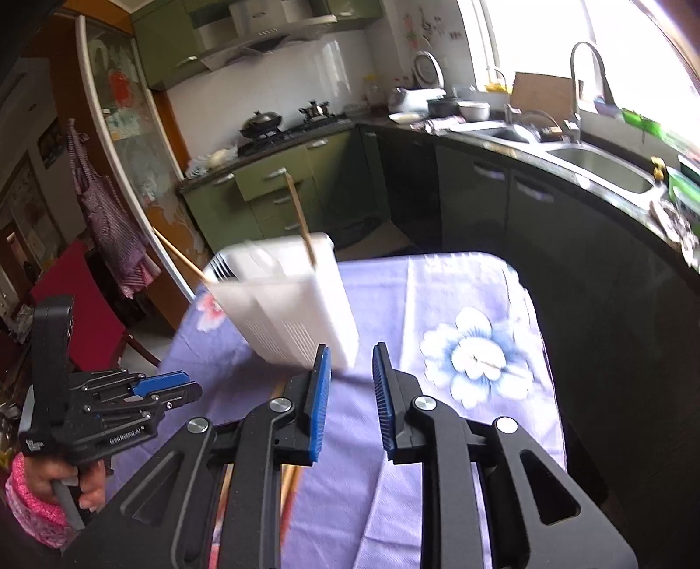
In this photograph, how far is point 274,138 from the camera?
1705 mm

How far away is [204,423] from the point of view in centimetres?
6.8

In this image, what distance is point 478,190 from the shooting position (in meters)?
0.80

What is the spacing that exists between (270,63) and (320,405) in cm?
243.6

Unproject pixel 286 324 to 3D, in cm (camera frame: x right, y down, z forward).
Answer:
(-6.6, 3.7, 28.1)

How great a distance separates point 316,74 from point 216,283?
7.546 feet

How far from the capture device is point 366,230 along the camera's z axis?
2004 millimetres

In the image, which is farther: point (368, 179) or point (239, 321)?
point (368, 179)

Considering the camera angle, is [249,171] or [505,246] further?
[249,171]

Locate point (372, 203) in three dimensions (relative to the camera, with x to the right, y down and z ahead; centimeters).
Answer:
(18.8, -65.3, 198.2)

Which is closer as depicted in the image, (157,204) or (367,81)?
(157,204)

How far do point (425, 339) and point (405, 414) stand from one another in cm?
27.1

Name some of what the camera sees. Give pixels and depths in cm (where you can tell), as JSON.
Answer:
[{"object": "red chair", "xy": [83, 306]}, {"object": "chopstick", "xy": [300, 218]}, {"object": "blurred holder", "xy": [288, 306], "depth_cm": 25.7}]

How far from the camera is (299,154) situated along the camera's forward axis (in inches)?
60.23

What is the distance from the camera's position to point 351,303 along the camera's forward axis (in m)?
0.42

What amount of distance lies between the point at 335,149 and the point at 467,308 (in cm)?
163.4

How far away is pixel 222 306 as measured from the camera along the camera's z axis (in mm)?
289

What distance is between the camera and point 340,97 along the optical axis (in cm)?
189.1
